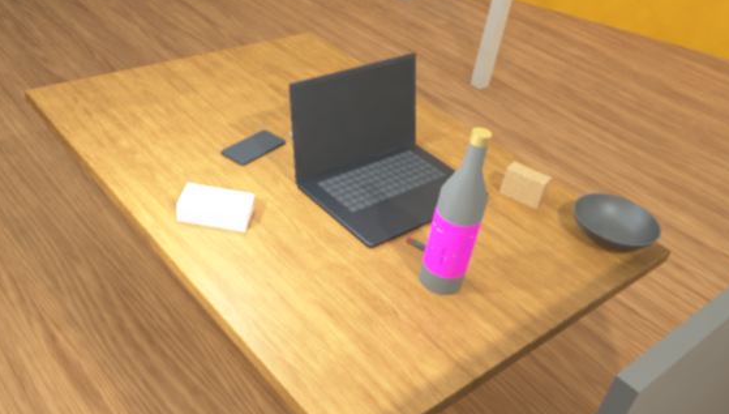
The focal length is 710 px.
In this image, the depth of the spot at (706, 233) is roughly 268 centimeters.
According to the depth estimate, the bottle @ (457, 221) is 115 centimeters from the camera.
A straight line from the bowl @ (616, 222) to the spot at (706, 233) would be 139 centimeters long.
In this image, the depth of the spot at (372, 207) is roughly 140 centimeters.
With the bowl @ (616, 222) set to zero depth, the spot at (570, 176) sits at 137 centimeters.
